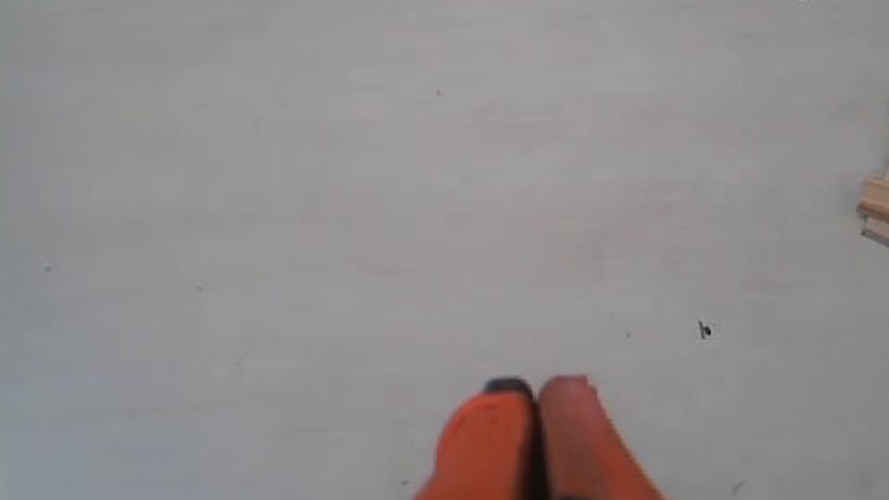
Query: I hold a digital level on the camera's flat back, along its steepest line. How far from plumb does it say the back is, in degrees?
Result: 58
